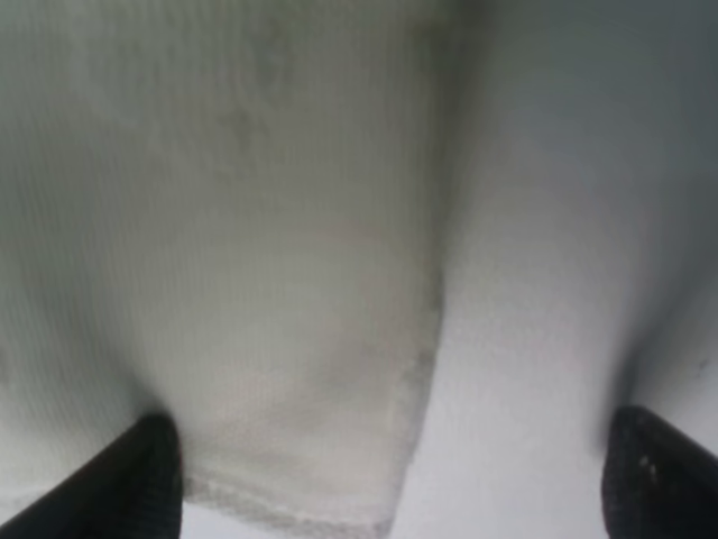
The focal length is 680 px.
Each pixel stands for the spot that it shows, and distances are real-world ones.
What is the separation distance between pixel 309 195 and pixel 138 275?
0.030m

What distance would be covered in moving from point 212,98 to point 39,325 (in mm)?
49

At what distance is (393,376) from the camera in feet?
0.366

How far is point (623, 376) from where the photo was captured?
11.0 centimetres

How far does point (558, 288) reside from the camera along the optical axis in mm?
102

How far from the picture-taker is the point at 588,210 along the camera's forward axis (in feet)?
0.312

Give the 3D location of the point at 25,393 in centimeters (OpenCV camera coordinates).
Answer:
(-5.6, 2.1, 11.7)

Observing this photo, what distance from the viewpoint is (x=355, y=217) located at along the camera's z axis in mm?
97

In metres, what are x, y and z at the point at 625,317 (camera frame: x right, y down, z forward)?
(0.040, 0.008, 0.104)

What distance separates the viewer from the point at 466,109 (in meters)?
0.089

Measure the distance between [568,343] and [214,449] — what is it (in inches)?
2.49

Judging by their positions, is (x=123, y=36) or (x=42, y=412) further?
(x=42, y=412)

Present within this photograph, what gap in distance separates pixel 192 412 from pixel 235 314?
2.2 cm

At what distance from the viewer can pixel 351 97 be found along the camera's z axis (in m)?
0.089

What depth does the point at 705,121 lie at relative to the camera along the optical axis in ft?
0.288

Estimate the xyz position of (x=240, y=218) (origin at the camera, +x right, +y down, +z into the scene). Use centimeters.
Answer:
(-1.7, -0.7, 9.8)

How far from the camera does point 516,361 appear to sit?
0.358 ft

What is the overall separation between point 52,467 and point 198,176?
0.066m

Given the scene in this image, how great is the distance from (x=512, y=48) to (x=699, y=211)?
0.116ft
